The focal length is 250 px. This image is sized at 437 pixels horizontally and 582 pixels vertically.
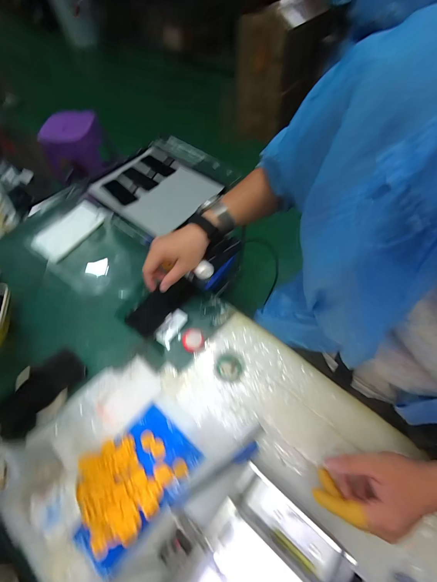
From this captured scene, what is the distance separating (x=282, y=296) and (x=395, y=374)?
249 millimetres

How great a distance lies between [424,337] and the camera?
0.886 ft

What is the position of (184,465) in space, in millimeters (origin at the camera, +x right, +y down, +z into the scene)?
(-48, 249, 356)

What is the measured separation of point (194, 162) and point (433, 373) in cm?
90.5

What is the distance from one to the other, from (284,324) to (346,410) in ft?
0.559

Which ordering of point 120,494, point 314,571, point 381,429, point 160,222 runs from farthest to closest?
point 160,222 → point 381,429 → point 120,494 → point 314,571

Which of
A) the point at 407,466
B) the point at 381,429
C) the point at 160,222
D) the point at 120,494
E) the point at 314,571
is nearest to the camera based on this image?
the point at 314,571

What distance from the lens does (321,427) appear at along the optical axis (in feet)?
1.249

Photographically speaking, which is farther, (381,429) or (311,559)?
(381,429)

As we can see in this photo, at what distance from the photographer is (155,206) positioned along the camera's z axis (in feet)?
2.603

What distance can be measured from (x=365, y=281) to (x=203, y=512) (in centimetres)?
34.7

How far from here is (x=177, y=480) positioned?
34.5 centimetres

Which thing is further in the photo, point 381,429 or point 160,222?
point 160,222

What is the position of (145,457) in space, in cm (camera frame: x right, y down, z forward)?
(-10.6, 24.1, 36.2)

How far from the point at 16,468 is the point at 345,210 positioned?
480mm

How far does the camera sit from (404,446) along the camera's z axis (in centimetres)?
35.7

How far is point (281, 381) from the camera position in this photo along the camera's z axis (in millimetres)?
416

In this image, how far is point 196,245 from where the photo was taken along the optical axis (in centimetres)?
40.9

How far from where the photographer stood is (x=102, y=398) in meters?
0.397

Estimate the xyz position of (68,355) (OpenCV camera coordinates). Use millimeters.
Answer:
(-352, 151, 589)

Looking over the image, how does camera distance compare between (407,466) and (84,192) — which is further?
(84,192)

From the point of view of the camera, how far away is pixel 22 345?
1.821 ft

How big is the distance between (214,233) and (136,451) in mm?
352
